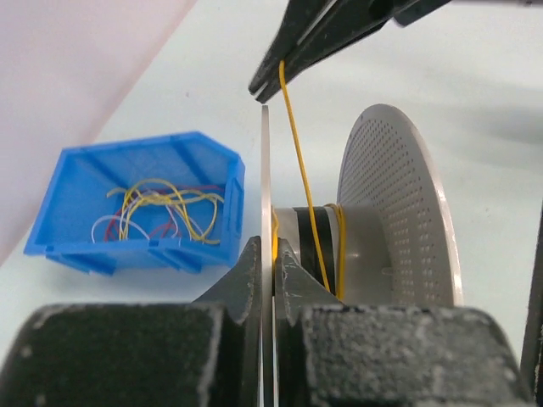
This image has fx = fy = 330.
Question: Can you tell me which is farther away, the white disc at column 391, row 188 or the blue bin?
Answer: The blue bin

